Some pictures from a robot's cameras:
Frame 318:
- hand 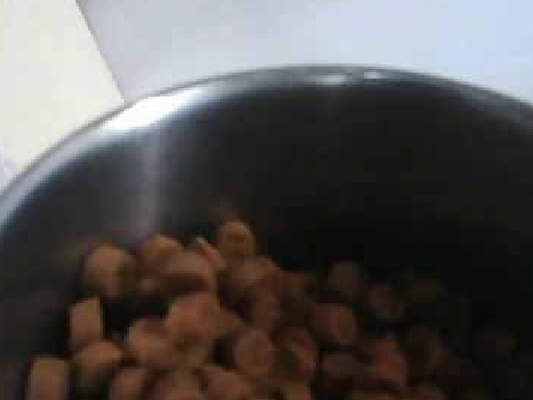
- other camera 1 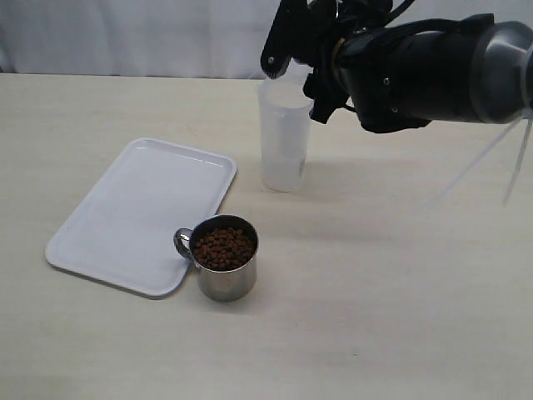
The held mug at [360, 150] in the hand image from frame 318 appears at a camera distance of 120 mm.
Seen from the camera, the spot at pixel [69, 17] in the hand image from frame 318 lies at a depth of 441 mm.
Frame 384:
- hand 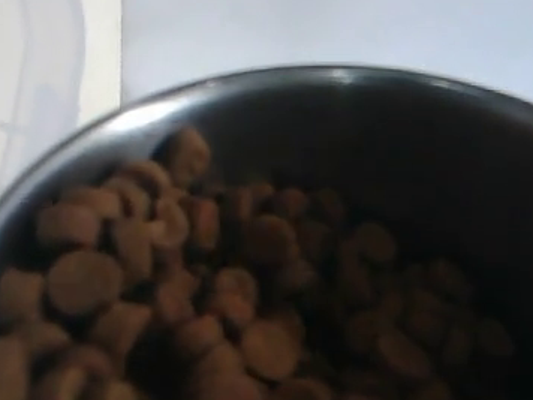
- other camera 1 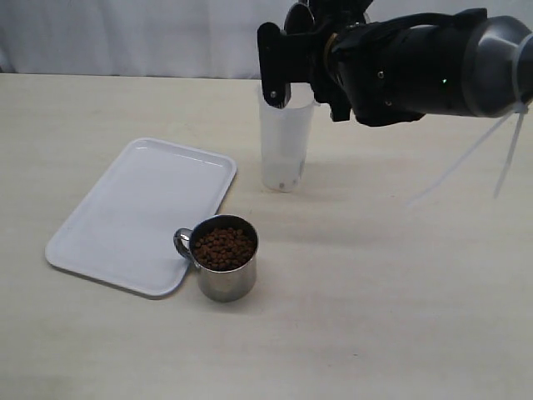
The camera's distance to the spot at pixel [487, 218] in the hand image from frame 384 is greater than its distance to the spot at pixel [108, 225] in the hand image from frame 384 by 27 mm.
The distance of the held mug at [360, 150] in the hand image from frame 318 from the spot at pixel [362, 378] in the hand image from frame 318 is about 39 mm.
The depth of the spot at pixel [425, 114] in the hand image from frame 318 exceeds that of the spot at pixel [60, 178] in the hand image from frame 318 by 22 mm.
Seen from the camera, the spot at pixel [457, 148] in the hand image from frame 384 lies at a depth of 118 mm.
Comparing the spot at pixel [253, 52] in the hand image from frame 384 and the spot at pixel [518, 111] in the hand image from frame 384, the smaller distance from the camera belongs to the spot at pixel [518, 111] in the hand image from frame 384.
